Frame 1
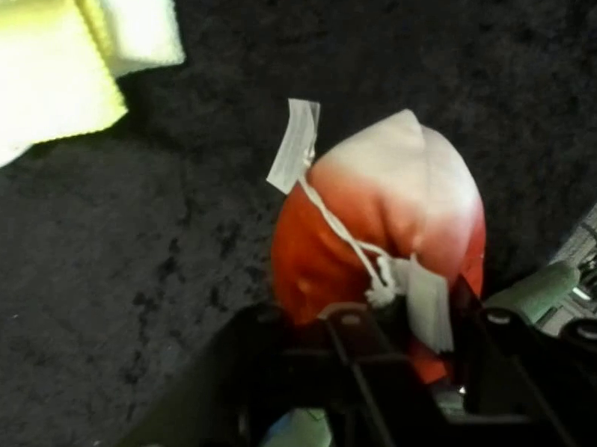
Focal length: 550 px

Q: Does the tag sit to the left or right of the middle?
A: right
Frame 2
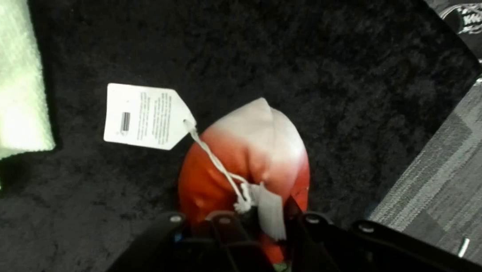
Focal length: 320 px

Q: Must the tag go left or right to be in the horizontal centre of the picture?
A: right
